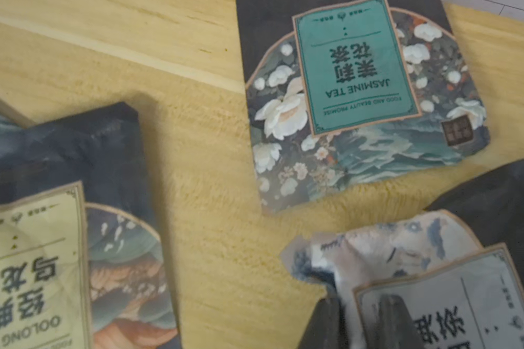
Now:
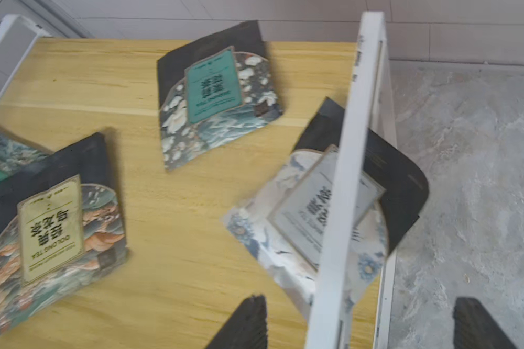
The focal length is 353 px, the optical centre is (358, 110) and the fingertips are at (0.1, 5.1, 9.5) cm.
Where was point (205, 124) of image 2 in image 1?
[350, 138]
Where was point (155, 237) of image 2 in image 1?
out of view
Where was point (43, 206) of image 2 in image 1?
[3, 239]
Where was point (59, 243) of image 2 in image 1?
[38, 331]
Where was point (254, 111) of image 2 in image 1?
[444, 134]
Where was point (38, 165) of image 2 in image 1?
out of view
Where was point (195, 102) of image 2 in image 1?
[323, 87]
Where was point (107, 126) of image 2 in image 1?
[138, 91]
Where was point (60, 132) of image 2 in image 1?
[42, 82]
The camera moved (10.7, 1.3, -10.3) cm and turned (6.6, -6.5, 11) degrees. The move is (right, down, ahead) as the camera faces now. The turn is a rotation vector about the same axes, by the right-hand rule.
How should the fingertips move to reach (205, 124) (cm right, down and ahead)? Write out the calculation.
Match in image 1: (350, 138)
Lens distortion: small
With the camera's turn undone = (350, 138) rotated by (-6.6, 6.5, -11) degrees = (400, 177)
Parallax in x = 400 - 205 = 195 px
Pixels from centre = 400 - 358 = 42 px
Depth = (focal length * move right - pixels from centre * move ahead) / parallax = (353 * 10.7 - 42 * (-10.3)) / 195 = (3777.1 - (-432.6)) / 195 = 4209.7 / 195 = 21.6 cm
Right of the camera: about -9.3 cm
Down from the camera: about 0.7 cm
Offset = (right, down, depth) - fingertips = (-9.3, 0.7, 21.6) - (0.1, 5.1, 9.5) = (-9.4, -4.4, 12.1) cm
Between the fingers? no
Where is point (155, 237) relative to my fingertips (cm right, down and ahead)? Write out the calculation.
Match in image 1: out of view, so can't triangulate
Depth by eye: about 19.9 cm
Right of the camera: about -11.4 cm
Down from the camera: about 6.6 cm
Offset = (right, down, depth) - fingertips = (-11.4, 6.6, 19.9) - (0.1, 5.1, 9.5) = (-11.5, 1.5, 10.4) cm
Between the fingers? no
